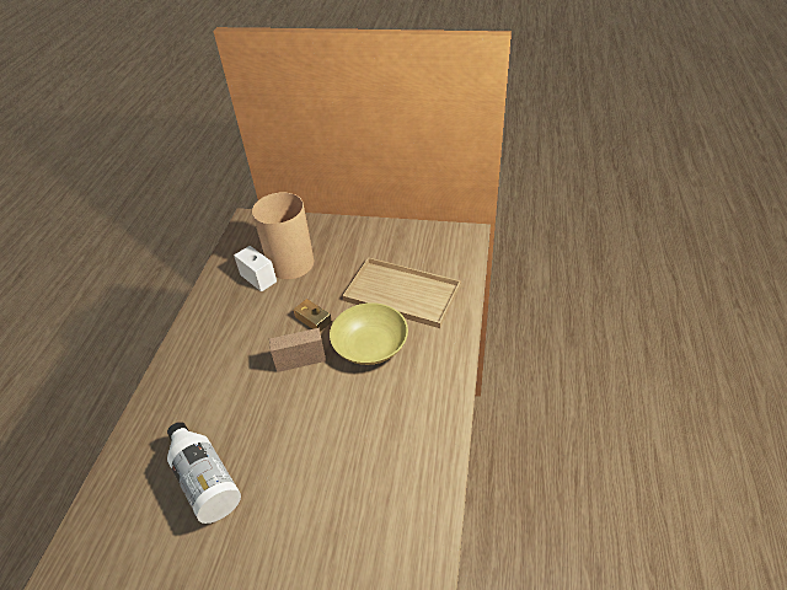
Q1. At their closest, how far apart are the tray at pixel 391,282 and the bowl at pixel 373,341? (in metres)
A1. 0.02

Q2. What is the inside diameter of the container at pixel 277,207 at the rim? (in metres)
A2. 0.10

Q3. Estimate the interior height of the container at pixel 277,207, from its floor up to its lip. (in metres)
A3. 0.15

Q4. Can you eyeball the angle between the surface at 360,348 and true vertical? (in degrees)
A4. 89

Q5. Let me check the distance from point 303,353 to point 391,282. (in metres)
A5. 0.26

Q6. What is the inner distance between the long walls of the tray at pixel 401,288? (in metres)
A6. 0.11

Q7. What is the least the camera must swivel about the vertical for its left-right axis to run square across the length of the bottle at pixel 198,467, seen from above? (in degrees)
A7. 33

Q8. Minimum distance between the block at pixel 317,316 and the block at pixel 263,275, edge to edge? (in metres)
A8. 0.11

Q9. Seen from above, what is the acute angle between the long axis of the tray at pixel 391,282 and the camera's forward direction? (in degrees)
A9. 63

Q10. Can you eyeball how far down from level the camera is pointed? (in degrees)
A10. 46

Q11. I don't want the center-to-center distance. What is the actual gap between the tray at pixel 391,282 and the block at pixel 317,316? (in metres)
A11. 0.05

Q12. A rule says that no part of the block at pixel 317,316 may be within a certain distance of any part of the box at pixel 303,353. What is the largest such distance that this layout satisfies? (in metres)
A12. 0.04

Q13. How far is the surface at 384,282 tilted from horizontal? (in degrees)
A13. 0

